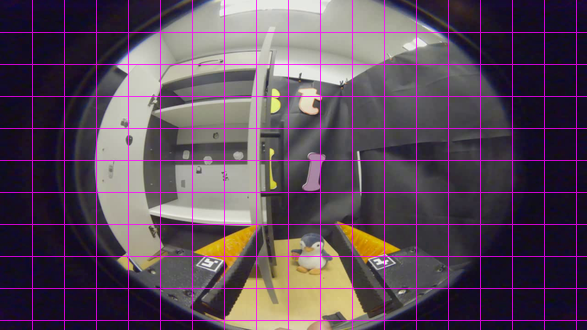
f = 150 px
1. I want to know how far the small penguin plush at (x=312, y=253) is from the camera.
55.6 cm
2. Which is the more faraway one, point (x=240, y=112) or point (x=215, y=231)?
Point (x=215, y=231)
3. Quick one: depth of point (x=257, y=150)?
18.3 cm
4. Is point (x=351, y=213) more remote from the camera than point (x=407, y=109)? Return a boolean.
True
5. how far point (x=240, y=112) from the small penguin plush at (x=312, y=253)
74.6 cm
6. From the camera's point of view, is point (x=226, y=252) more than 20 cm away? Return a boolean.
False
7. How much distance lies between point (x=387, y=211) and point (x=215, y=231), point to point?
100.8 cm
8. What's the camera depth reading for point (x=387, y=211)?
71.8 cm
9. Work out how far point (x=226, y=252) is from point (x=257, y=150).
14.0 cm
